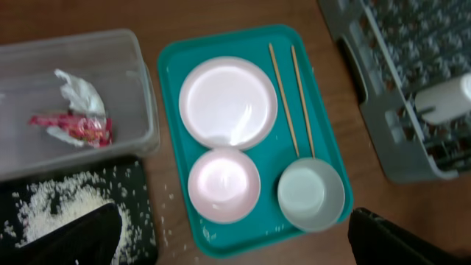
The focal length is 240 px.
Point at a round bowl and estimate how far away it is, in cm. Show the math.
Position in the image: (224, 177)
Edges: (224, 149), (224, 223)
Apparent span = 223 - 149 = 74 px
Real span ≈ 12.1 cm
Distance = focal length · real span / apparent span = 240 · 12.1 / 74 = 39.2 cm
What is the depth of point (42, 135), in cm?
42.2
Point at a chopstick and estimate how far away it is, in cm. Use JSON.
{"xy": [270, 46], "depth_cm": 50.1}
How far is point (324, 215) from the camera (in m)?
0.42
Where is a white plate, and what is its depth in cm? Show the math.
Position in the image: (228, 94)
Edges: (180, 100), (277, 105)
Apparent span = √((277 - 180)² + (105 - 100)²) = 97 px
Real span ≈ 18.4 cm
Distance = focal length · real span / apparent span = 240 · 18.4 / 97 = 45.5 cm
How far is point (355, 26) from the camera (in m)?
0.47
